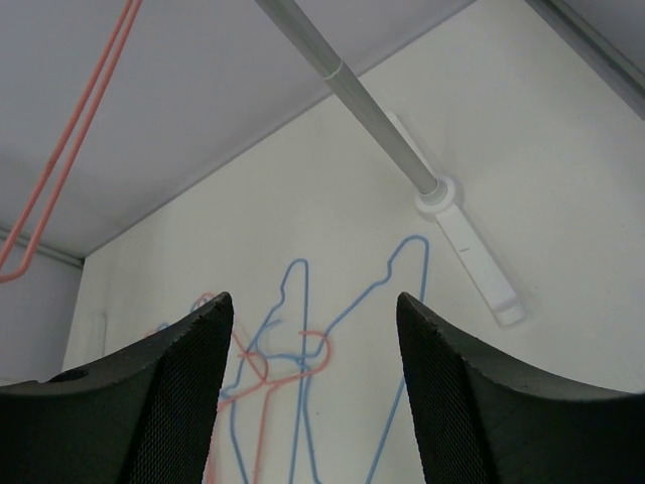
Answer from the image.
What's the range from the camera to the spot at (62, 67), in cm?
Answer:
66.5 cm
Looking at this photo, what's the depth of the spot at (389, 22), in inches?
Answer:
27.2 in
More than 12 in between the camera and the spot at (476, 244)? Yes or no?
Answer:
Yes
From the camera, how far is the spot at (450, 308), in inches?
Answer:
18.0 in
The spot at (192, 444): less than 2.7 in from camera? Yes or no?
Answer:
No
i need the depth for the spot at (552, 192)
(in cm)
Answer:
44.8 cm
